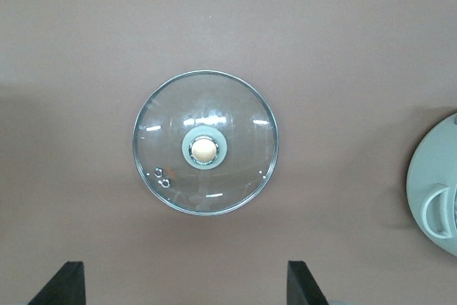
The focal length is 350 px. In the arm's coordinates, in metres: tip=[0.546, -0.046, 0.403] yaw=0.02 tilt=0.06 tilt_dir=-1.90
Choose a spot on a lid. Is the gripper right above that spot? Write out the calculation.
Lid: at (207, 139)
Going straight down, the gripper lands at: (206, 148)
Offset right in the image ≈ 0.002 m
Offset up in the image ≈ 0.012 m
Image right, in the arm's axes = (cos(yaw), sin(yaw)) = (cos(0.02), sin(0.02)) = (1.000, 0.020)
Image up, in the arm's axes = (-sin(yaw), cos(yaw)) = (-0.020, 1.000)
Move = offset right · image right + offset up · image up = 0.002 · (1.000, 0.020) + 0.012 · (-0.020, 1.000) = (0.002, 0.012) m
Goal = tip + move = (0.546, -0.046) + (0.002, 0.012) = (0.548, -0.034) m
Distance to move = √(0.002² + 0.012²) = 0.012 m
Lined up (within 0.02 m)? 0.012 < 0.02, so yes
